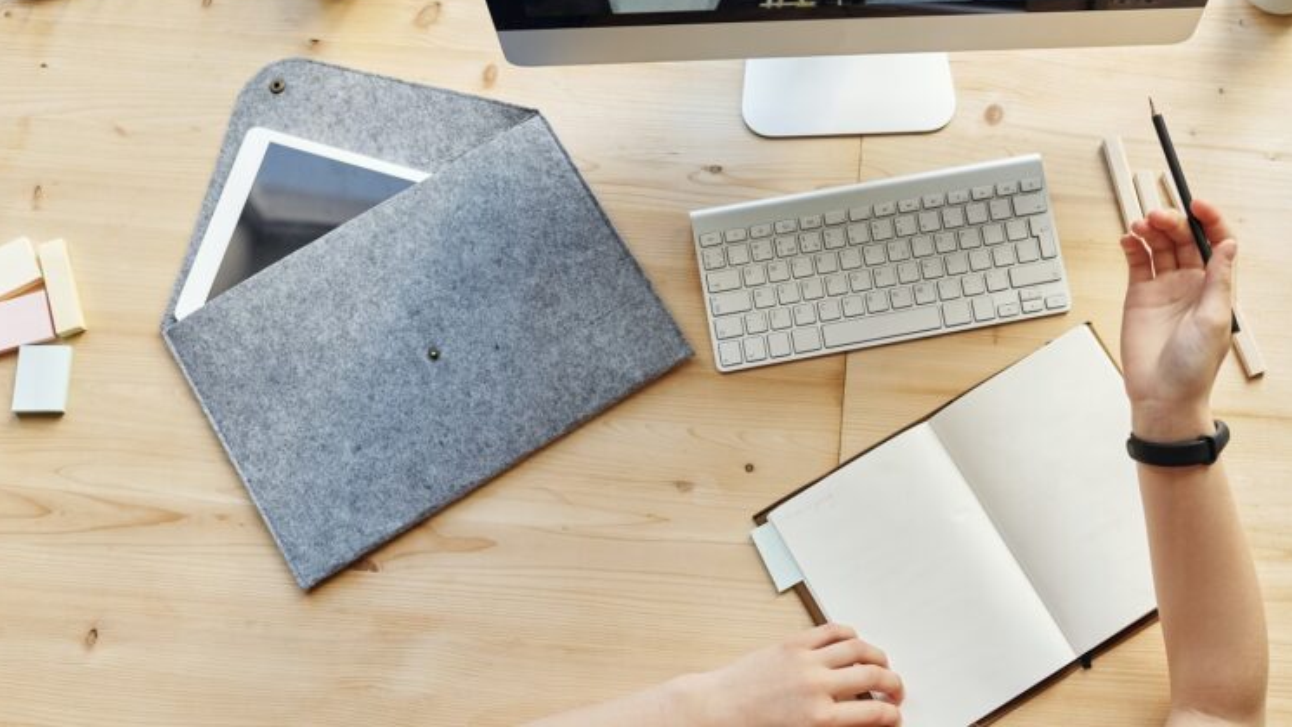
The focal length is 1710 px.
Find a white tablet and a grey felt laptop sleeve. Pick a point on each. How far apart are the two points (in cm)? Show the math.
White tablet: at (281, 207), depth ≈ 138.1 cm
Grey felt laptop sleeve: at (413, 316), depth ≈ 133.7 cm
Difference across the image ≈ 14.6 cm
Depth difference = 138.1 - 133.7 = 4.4 cm
Total distance = √(difference across the image² + depth difference²) = √(14.6² + 4.4²) = 15.2 cm
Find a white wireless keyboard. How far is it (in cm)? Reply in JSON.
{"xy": [878, 261], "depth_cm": 135.7}
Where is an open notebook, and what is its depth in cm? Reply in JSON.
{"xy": [982, 535], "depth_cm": 128.0}
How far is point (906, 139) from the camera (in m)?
1.421
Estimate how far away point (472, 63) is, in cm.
143.6
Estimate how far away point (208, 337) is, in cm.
133.0
